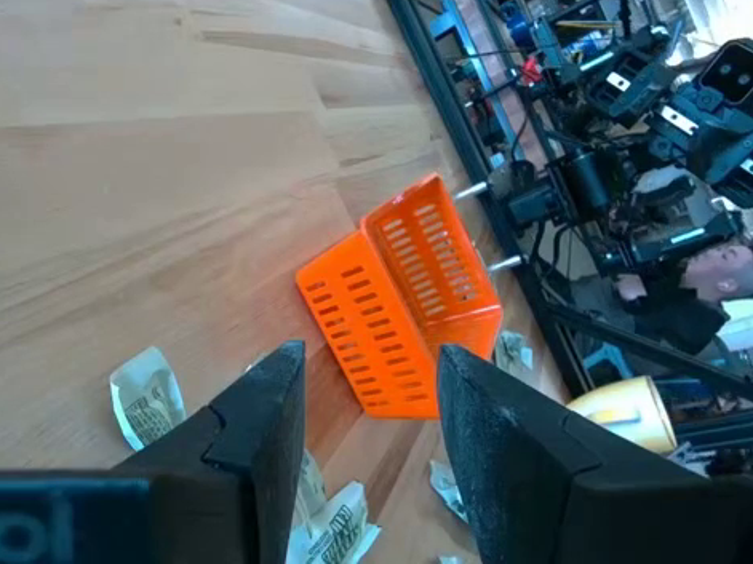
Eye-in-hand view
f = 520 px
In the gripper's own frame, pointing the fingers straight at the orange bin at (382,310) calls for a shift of 14 millimetres right and 42 millimetres down.
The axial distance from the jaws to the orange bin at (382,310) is 130 millimetres.
